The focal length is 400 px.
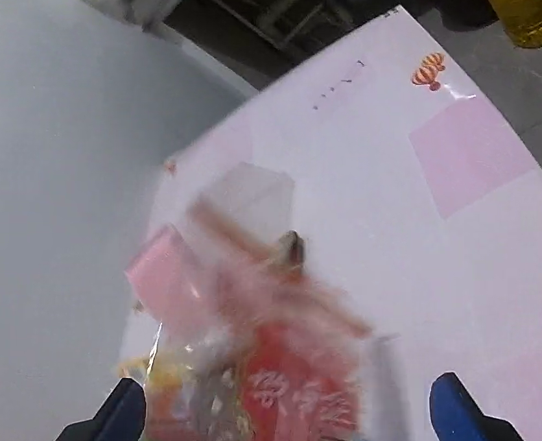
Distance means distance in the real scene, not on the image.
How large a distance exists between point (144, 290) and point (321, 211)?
0.196 meters

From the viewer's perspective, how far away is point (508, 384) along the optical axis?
0.158 metres

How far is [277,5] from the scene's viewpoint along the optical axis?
145.4 cm

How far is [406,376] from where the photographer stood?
20.5 centimetres

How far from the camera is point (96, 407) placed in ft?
1.703

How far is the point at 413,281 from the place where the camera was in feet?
0.777

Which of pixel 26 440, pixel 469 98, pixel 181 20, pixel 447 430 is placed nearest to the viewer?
pixel 447 430

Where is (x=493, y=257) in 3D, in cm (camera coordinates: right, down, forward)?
(12.6, 1.8, 20.1)

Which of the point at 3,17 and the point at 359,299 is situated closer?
the point at 359,299

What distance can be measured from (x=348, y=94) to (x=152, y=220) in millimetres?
447

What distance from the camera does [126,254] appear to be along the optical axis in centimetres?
70.7

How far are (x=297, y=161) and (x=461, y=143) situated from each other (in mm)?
193

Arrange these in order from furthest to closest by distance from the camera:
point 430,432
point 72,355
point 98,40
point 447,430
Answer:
point 98,40 > point 72,355 > point 430,432 > point 447,430

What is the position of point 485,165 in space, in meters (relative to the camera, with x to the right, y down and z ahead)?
(0.139, -0.040, 0.234)

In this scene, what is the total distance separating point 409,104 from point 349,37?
0.710ft

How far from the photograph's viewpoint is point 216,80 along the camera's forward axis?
49.50 inches

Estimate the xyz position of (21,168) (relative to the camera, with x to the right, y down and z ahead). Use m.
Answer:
(-0.449, -0.108, 0.619)

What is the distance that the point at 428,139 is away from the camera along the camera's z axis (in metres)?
0.289

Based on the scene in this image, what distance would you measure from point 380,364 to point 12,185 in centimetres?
65.3

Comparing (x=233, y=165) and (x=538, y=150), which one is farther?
(x=538, y=150)

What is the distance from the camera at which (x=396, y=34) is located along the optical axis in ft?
1.326

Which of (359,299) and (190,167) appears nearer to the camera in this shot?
(359,299)

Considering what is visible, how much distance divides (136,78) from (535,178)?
991mm
